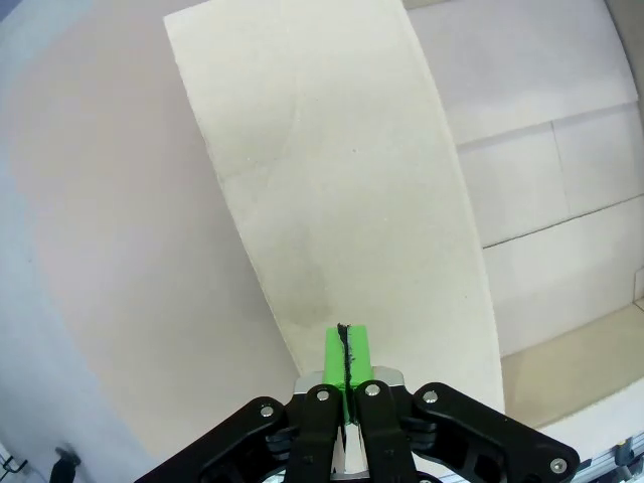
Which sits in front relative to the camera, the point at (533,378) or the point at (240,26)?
point at (240,26)

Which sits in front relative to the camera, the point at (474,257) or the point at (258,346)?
point at (474,257)

